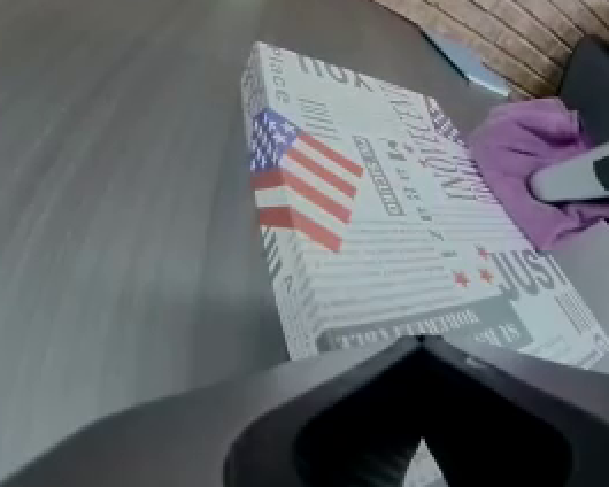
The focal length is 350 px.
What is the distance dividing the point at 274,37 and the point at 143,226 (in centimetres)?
25.6

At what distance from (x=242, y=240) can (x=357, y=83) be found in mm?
147

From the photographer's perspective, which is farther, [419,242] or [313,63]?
[313,63]

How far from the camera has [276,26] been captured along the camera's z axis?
0.34 metres

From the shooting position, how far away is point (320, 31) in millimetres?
383

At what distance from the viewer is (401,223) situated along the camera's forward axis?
0.522 feet

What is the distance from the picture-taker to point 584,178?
0.513 ft

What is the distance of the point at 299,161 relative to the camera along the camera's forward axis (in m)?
0.16

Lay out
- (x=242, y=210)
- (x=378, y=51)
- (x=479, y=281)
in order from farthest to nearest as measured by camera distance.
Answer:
(x=378, y=51) → (x=242, y=210) → (x=479, y=281)

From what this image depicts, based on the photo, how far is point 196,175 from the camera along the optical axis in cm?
17.9

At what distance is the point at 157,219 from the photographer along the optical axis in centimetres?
15.7

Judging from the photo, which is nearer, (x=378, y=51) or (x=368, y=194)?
(x=368, y=194)

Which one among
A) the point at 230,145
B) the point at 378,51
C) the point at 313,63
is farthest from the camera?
the point at 378,51

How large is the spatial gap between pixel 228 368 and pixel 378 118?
0.17 m

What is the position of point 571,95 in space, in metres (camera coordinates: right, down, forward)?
(0.664, -0.364, 0.649)

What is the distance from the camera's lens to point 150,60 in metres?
0.22

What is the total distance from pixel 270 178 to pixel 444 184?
0.340 feet

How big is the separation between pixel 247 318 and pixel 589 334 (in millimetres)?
177

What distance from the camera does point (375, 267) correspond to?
0.14m

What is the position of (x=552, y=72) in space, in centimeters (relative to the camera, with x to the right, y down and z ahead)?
(69.4, -48.2, 73.8)

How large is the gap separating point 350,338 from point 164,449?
7.6cm

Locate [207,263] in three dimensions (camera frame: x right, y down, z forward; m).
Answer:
(-0.041, 0.009, 0.154)
